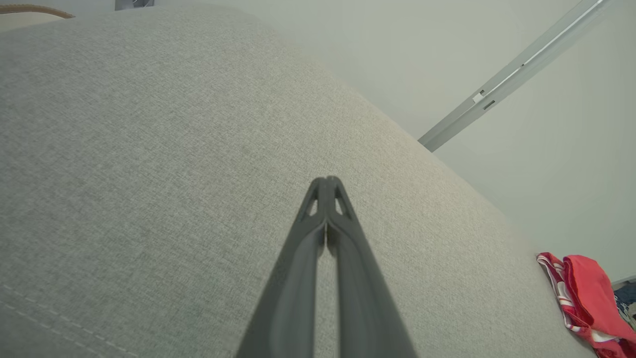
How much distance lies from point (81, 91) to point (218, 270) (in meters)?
0.163

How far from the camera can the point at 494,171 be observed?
2.680 ft

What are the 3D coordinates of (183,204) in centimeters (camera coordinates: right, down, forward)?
(-9.1, 2.3, 16.4)

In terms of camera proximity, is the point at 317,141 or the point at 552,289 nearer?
the point at 317,141

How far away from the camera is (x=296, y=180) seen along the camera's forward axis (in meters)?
0.226

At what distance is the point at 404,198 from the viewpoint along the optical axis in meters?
0.305

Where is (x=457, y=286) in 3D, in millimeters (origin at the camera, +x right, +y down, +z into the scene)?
(157, 129, 264)

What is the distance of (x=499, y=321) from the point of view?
0.891ft

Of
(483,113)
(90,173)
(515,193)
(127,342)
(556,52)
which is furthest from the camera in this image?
(515,193)

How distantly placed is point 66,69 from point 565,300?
73.2 cm

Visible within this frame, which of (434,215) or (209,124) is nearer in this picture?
(209,124)

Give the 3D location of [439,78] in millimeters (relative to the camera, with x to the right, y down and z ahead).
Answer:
(354, -266, 692)

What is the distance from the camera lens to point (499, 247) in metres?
0.380

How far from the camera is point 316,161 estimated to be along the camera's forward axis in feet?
0.836

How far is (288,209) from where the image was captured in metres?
0.204

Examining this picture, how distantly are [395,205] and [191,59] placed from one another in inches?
10.84

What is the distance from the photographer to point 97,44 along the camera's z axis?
20.2 cm

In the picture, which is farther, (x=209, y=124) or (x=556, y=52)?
(x=556, y=52)

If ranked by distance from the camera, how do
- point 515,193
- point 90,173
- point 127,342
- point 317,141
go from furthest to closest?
1. point 515,193
2. point 317,141
3. point 90,173
4. point 127,342

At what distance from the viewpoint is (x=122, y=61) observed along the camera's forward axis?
203mm

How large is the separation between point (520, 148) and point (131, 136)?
97.4 centimetres

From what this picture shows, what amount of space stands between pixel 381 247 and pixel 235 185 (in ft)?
0.489

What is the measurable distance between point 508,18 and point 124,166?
816mm
